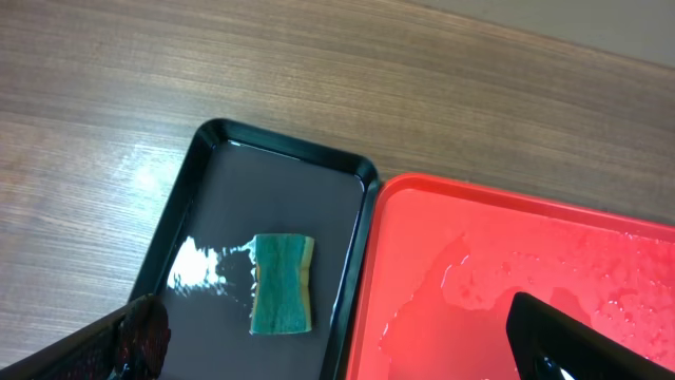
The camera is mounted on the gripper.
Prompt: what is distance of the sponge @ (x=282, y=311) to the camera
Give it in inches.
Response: It's 12.2 inches away.

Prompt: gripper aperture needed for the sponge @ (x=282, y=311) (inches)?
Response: About 1.8 inches.

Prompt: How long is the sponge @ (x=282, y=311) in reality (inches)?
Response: close to 3.5 inches

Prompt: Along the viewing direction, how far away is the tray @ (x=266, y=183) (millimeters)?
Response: It's 369 millimeters away.

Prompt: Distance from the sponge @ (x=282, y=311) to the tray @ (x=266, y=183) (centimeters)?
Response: That's roughly 13.5 centimeters.

